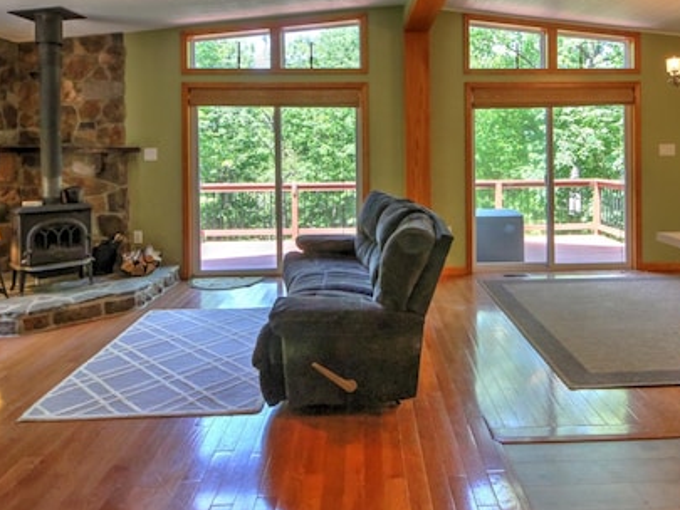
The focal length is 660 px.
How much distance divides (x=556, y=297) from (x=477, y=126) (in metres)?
2.25

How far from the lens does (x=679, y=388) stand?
3274 mm

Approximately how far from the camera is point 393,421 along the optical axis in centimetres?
300

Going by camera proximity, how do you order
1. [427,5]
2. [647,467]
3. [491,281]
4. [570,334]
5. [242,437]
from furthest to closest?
[491,281] → [427,5] → [570,334] → [242,437] → [647,467]

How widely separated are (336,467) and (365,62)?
199 inches

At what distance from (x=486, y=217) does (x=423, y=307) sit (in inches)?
168

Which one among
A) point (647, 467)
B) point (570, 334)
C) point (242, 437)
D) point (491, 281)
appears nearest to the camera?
point (647, 467)

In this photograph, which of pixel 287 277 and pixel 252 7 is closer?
pixel 287 277

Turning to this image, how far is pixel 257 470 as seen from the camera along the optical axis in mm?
2562

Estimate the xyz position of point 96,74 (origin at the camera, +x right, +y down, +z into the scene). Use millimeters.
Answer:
(-2403, -1793, 6645)

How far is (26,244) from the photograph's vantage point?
211 inches

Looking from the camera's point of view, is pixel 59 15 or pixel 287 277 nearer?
pixel 287 277

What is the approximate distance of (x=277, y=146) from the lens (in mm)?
6890

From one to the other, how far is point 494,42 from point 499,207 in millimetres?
1759

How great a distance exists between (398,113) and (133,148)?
270 cm

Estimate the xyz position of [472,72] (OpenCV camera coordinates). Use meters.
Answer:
(1.40, -1.92, 6.80)

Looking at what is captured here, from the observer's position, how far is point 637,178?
22.7 ft

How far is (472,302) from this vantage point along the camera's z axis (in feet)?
18.2

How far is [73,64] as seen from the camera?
21.6 feet

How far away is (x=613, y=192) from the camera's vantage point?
23.2 ft

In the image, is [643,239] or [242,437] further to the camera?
[643,239]

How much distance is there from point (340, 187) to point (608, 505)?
5.11 meters

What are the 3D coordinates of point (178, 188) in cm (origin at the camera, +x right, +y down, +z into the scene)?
(-164, -68, 683)
